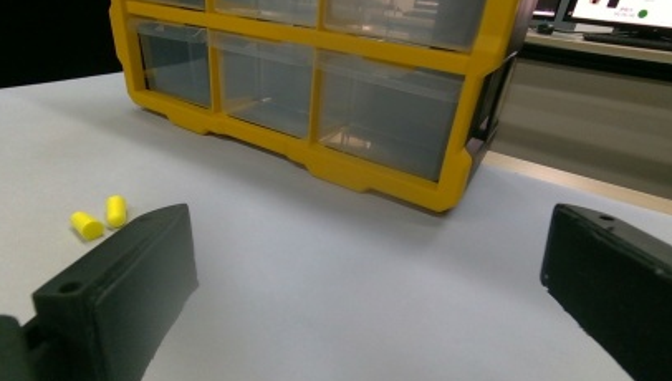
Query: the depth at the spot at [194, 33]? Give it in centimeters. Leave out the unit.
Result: 33.6
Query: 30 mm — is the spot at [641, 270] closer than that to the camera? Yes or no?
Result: No
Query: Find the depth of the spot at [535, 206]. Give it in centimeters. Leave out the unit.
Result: 30.9
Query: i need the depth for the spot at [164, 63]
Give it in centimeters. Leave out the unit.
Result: 39.3
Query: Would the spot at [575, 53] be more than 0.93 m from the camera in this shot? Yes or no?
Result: Yes
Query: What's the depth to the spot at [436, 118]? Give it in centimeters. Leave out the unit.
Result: 25.8
